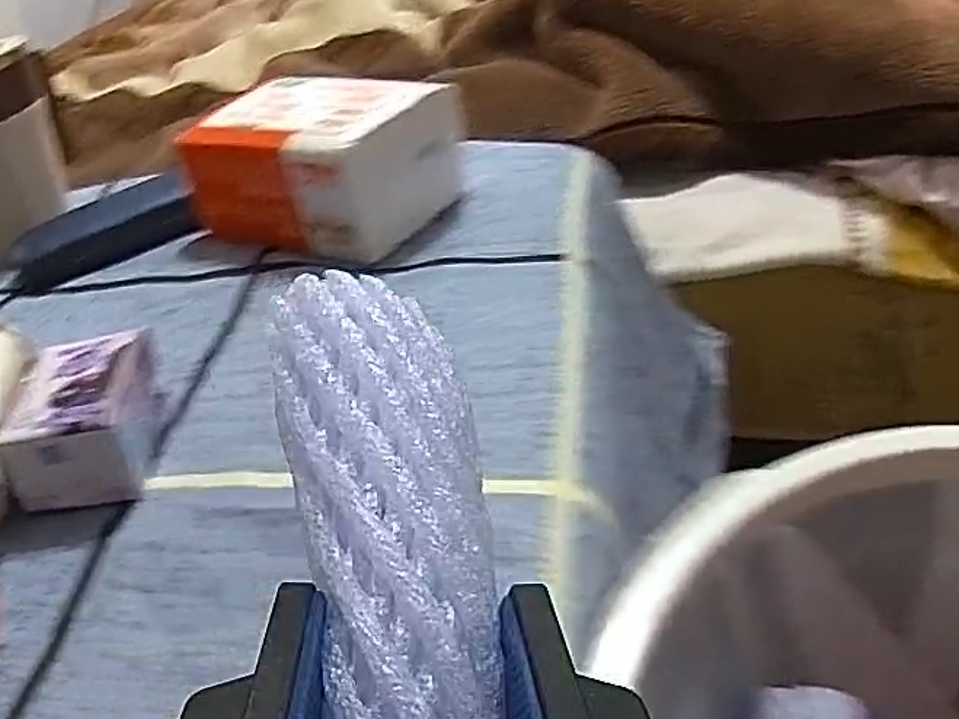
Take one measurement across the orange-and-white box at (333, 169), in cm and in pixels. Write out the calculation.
Real size ≈ 15.2 cm
Edges: (181, 165), (461, 173)
Apparent size = √((461 − 181)² + (173 − 165)²) = 280 px
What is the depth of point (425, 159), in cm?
44.8
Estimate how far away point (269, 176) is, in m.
0.442
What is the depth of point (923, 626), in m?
0.294
